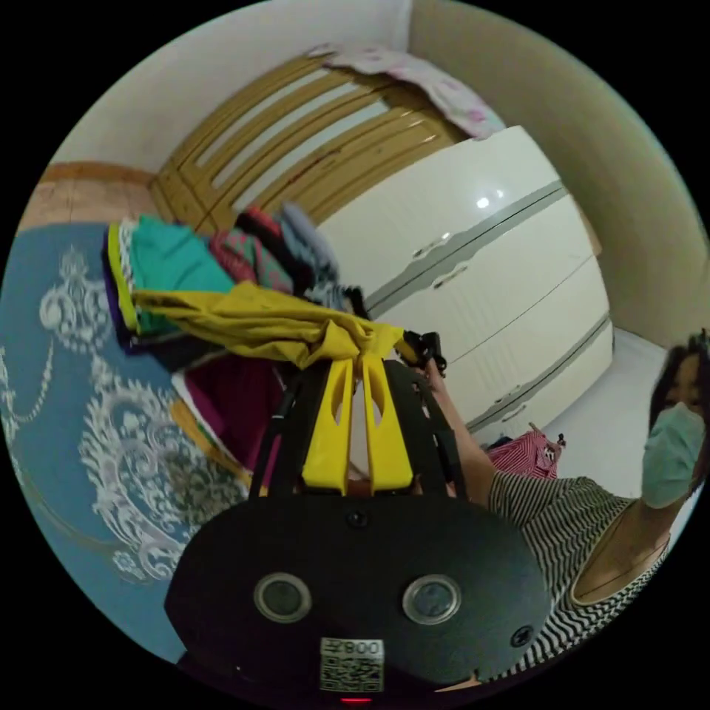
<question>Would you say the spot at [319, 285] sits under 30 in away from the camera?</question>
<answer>no</answer>
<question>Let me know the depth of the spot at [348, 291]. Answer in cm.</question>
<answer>108.5 cm</answer>
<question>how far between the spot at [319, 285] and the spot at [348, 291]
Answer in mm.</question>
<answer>166 mm</answer>
